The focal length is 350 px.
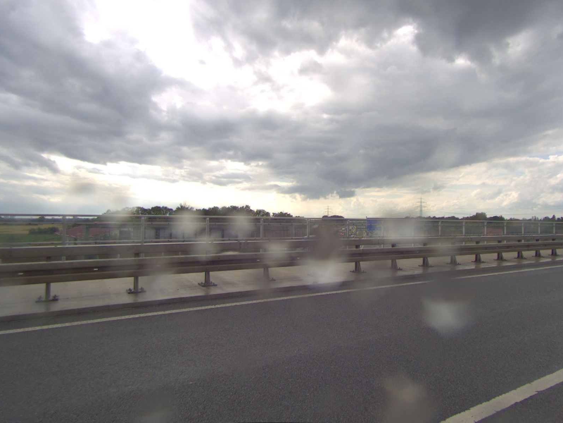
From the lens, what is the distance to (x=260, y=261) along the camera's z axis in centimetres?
714

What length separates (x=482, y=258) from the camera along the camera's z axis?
37.4 feet

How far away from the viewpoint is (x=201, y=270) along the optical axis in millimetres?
6920

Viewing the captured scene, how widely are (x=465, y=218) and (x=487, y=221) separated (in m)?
2.04

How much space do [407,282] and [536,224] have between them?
17.5 metres

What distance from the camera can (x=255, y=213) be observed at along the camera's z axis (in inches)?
429

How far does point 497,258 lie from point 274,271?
8.05 meters

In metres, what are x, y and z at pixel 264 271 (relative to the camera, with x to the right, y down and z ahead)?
(-0.38, 1.25, 7.51)

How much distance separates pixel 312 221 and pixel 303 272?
428 centimetres

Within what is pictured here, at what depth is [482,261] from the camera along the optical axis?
36.3ft

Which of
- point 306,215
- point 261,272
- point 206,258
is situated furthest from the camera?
point 306,215

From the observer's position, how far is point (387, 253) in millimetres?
9050

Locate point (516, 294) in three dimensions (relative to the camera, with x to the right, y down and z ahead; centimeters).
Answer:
(459, 156, 684)

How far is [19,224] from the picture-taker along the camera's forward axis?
7.82 m

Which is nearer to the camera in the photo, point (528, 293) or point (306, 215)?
point (528, 293)

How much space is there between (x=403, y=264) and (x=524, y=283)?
2826 mm

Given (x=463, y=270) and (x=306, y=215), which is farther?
(x=306, y=215)

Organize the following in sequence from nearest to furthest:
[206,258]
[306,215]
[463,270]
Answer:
[206,258]
[463,270]
[306,215]

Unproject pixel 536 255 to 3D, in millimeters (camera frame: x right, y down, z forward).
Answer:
(9231, 1539, 12671)

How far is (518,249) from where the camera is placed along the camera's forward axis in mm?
12956

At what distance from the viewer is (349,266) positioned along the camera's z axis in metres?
9.22

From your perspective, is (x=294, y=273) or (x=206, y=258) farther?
(x=294, y=273)

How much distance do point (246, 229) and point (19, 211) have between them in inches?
1247
